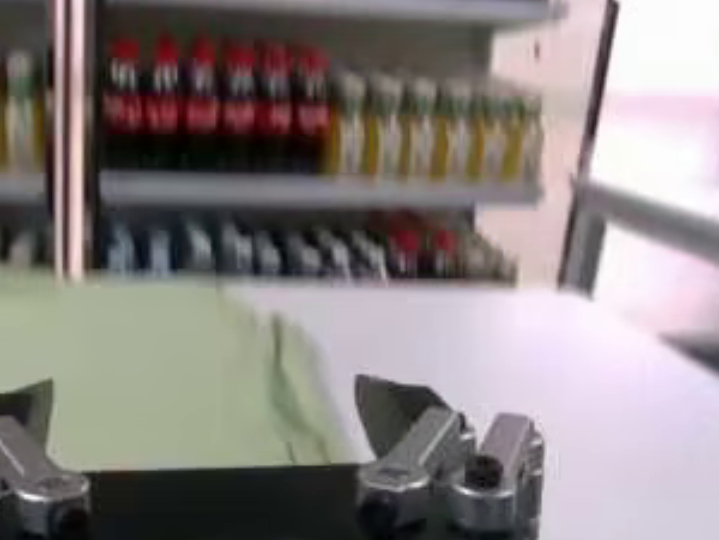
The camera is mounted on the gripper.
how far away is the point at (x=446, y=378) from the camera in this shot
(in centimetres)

In camera coordinates, the point at (x=446, y=378) has a depth of 58.0 cm.

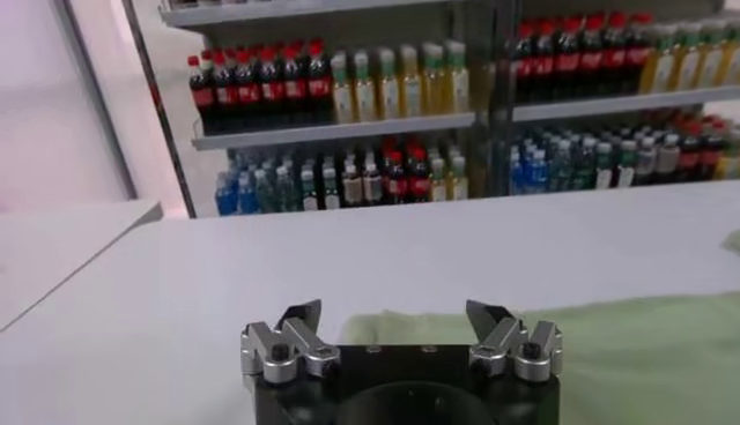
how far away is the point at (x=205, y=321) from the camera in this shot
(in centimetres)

In camera coordinates, the point at (x=205, y=321) has a depth of 28.5 cm.

